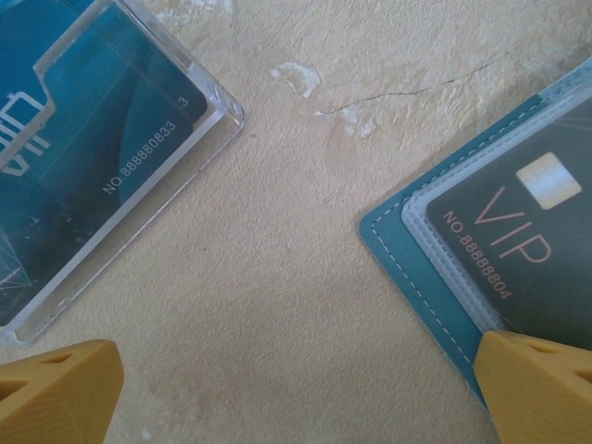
I need to center on the black VIP credit card. Shift left or right?
right

How far is the black VIP credit card beyond where the jaws currently end, along the gripper axis? Use m. Round it.
0.01

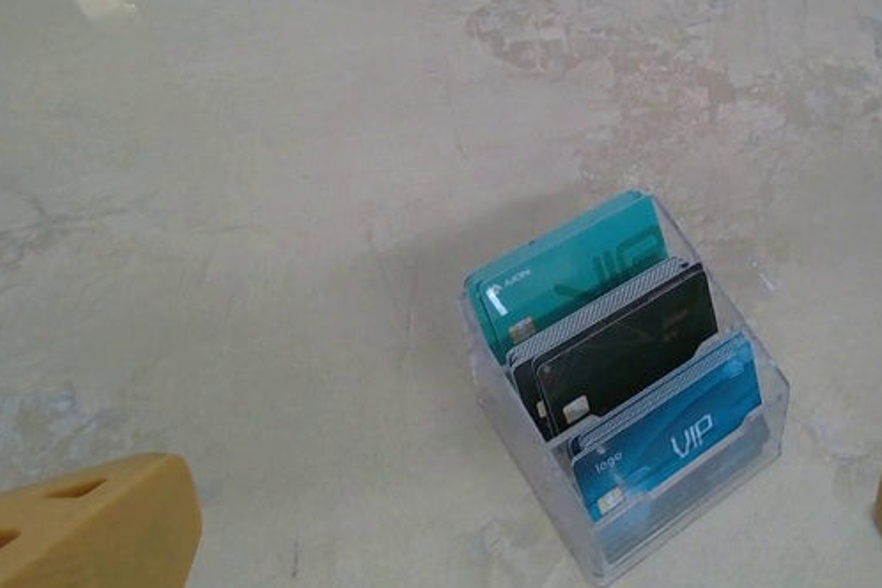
I need to center on the black VIP credit card. Shift left or right?
right

How far is the black VIP credit card beyond where the jaws currently end, along the gripper axis? Use m. Round it.
0.17

